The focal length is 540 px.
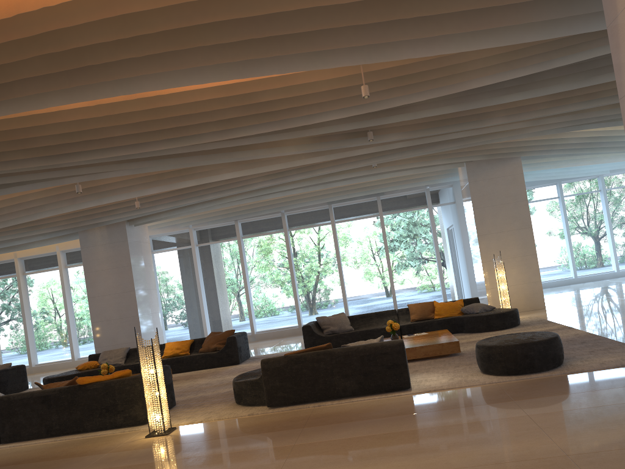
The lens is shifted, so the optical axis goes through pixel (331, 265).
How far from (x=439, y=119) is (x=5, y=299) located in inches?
569

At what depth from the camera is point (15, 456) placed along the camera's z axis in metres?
5.91

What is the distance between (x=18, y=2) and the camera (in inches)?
175

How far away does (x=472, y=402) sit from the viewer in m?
5.21

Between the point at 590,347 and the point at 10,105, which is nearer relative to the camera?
the point at 10,105

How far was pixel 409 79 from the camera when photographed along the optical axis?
6837mm

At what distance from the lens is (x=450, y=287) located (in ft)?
49.7

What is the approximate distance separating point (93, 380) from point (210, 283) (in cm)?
945

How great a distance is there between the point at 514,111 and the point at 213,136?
4.83 m

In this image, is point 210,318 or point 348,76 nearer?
point 348,76

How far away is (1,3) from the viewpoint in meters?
4.47

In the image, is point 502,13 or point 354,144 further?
point 354,144

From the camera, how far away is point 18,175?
793cm

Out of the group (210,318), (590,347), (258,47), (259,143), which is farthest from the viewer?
(210,318)

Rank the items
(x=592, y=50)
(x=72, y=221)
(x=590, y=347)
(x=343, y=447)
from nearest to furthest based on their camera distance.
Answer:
(x=343, y=447), (x=592, y=50), (x=590, y=347), (x=72, y=221)

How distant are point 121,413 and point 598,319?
25.5 feet

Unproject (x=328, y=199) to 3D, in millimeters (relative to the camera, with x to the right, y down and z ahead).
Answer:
(-86, -1801, 14695)

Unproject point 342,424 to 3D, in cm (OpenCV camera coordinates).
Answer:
(11, 150, 513)

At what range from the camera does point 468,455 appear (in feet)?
12.5

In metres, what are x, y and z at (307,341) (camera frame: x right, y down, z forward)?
(-0.46, 1.47, 10.50)

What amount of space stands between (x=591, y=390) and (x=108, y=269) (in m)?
11.6

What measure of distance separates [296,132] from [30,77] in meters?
3.59

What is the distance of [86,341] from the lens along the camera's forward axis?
16.3 meters
